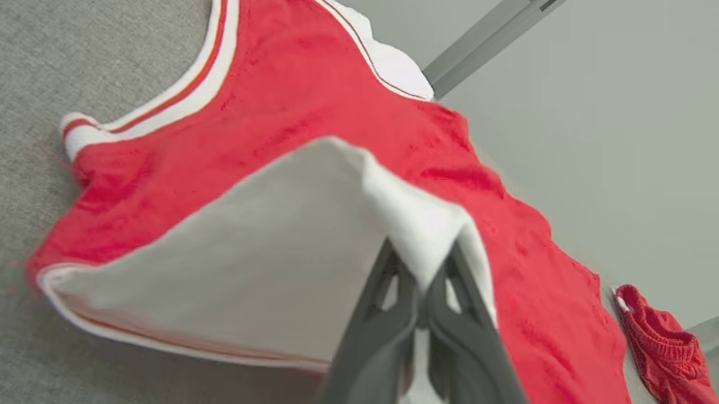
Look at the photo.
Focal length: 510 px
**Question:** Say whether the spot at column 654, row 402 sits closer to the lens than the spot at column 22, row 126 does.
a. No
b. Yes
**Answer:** a. No

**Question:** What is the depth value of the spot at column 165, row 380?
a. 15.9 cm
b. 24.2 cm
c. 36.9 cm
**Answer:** a. 15.9 cm

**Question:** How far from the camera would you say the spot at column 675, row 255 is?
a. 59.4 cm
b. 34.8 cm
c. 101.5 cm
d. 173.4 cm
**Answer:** c. 101.5 cm

